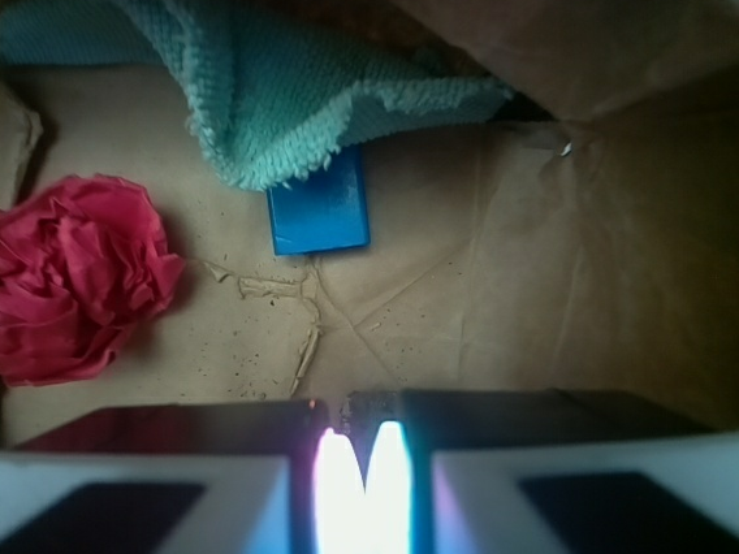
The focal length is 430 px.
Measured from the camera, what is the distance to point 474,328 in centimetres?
15.5

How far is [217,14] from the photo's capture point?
96mm

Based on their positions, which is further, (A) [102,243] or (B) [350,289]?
(B) [350,289]

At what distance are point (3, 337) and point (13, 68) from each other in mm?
102

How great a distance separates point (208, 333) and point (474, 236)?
10.1 cm

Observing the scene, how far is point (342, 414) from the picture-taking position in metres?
0.155

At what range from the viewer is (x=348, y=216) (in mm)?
133

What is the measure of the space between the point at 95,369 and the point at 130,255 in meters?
0.034

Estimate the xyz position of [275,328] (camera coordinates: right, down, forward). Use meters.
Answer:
(-0.034, 0.019, 0.155)

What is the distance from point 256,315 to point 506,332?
8.9cm

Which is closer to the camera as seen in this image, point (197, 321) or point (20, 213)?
point (20, 213)

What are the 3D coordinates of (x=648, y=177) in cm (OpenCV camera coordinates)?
(5.5, -2.0, 8.4)

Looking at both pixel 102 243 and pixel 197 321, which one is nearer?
pixel 102 243

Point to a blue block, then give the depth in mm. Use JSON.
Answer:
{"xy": [323, 207], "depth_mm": 133}

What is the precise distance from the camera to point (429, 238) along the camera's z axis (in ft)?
0.506

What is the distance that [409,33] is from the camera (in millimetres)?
135

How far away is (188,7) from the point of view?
8.7 cm

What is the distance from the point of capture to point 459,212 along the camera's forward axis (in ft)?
0.503

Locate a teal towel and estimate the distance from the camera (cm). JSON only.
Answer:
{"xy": [275, 90], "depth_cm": 11.5}
